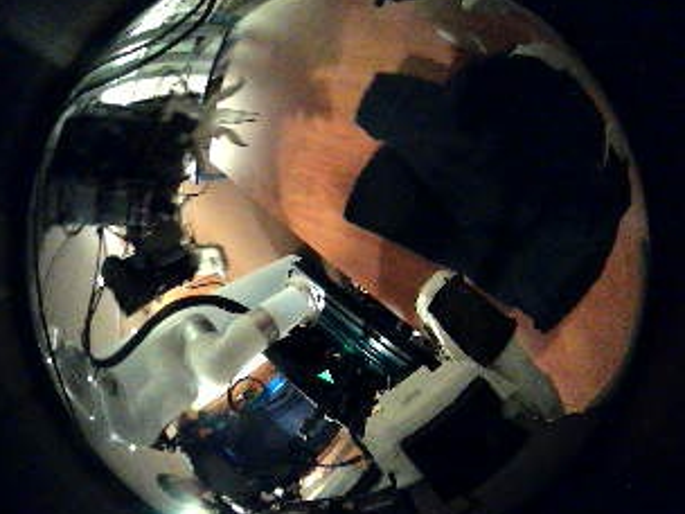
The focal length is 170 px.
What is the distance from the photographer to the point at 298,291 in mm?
432

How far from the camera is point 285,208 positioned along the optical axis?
0.994 ft

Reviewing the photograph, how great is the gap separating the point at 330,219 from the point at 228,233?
283.2 cm

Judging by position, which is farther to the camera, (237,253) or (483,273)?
(237,253)

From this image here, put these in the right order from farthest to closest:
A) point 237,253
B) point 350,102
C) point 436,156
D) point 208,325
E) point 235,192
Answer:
point 237,253, point 235,192, point 208,325, point 350,102, point 436,156

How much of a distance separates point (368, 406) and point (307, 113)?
0.703m

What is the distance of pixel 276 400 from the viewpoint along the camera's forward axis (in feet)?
1.925

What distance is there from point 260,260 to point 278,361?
74.12 inches

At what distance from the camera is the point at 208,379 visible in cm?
21.5

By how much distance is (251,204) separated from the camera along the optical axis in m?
1.698

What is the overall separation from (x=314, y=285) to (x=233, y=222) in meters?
2.378

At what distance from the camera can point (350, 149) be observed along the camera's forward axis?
195 mm

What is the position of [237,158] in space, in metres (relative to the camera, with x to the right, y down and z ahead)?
(-0.260, -0.244, 0.341)

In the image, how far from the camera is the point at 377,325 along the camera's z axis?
37.2cm

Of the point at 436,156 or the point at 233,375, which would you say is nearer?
the point at 436,156

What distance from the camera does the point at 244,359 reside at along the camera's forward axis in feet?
0.926

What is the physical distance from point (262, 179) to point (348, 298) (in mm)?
331

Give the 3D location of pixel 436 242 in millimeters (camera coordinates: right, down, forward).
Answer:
(101, -15, 170)

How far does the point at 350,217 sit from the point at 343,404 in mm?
470

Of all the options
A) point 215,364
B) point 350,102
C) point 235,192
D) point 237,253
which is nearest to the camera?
point 350,102

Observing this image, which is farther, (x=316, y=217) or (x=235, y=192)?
(x=235, y=192)

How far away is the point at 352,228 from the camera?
23.9 centimetres

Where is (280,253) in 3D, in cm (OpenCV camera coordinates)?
(-63.6, -3.3, 168.6)
